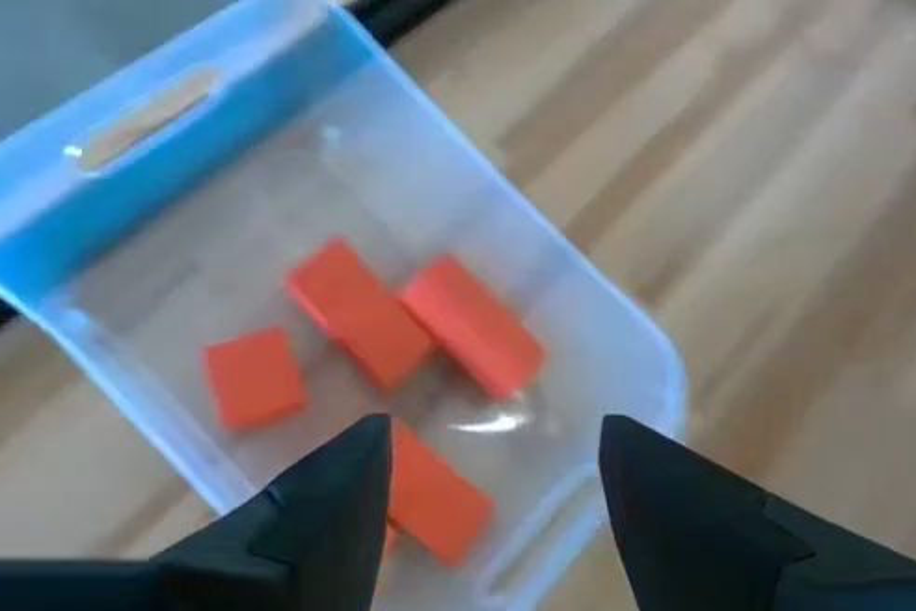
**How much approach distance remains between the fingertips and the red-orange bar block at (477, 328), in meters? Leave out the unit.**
0.133

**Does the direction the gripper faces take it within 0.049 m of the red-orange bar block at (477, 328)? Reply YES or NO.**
YES

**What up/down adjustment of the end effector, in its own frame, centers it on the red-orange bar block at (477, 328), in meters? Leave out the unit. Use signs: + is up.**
-0.023

